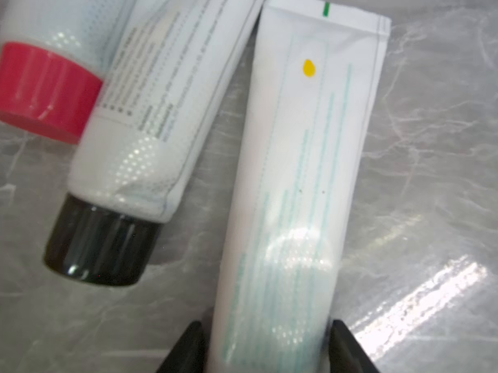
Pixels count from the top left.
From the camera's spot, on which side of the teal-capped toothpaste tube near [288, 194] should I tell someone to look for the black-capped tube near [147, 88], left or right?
Left.
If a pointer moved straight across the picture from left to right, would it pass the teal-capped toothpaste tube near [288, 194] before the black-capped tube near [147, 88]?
No.
